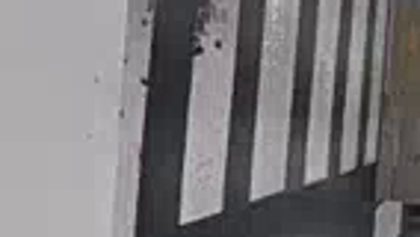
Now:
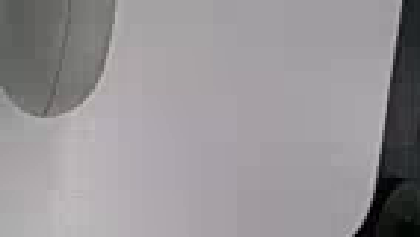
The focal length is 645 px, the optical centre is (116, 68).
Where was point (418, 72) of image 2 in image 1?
[172, 165]
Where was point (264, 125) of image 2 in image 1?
out of view
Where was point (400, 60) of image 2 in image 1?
[155, 157]
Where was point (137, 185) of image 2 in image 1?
out of view
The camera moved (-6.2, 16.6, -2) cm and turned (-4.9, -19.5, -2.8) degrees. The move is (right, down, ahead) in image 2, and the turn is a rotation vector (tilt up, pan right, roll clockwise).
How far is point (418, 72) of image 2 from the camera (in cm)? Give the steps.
Match in image 1: (172, 165)
Lens distortion: small
With the camera's turn undone = (172, 165) rotated by (4.9, 19.5, 2.8) degrees = (404, 124)
Disparity in y = 124 - 72 = 52 px
Pixels from centre = 124 - 68 = 56 px
Depth = (focal length * move down - pixels from centre * move ahead) / disparity = (645 * 16.6 - 56 * (-2)) / 52 = (10707 - (-112)) / 52 = 10819 / 52 = 208.1 cm
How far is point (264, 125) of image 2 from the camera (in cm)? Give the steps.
Match in image 1: out of view, so can't triangulate
Estimated depth ≈ 37.5 cm
